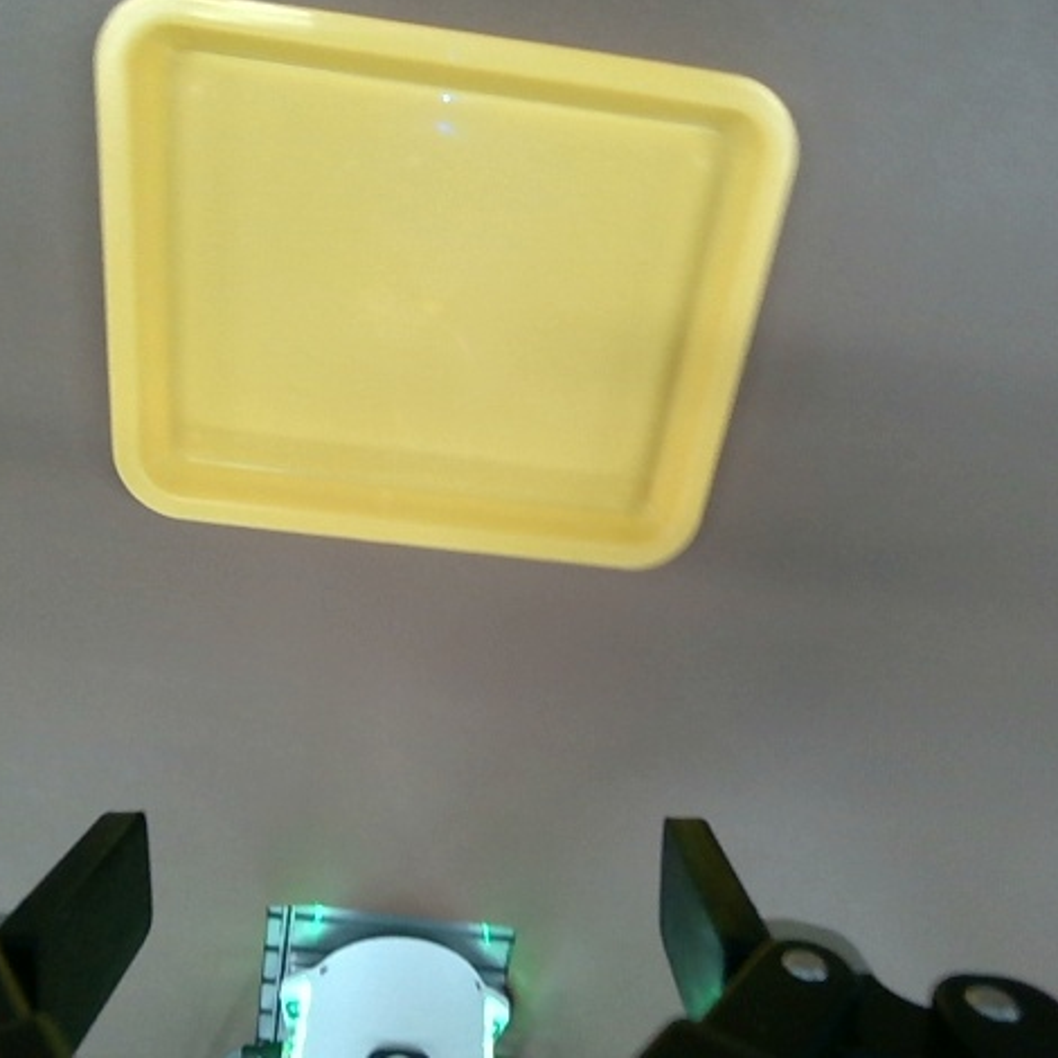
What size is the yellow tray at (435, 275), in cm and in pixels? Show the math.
Real size ≈ 33.2 cm
Edges: (105, 243), (747, 335)
Size in the image = √((747 − 105)² + (335 − 243)²) = 649 px
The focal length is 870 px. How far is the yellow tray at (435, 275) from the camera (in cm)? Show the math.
Depth = focal length × real size / size in the image = 870 × 33.2 / 649 = 44.5 cm
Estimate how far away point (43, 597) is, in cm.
55.3
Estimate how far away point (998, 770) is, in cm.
62.7
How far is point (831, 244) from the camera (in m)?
0.466
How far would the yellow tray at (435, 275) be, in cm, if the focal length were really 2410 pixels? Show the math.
Depth = focal length × real size / size in the image = 2410 × 33.2 / 649 = 123.3 cm
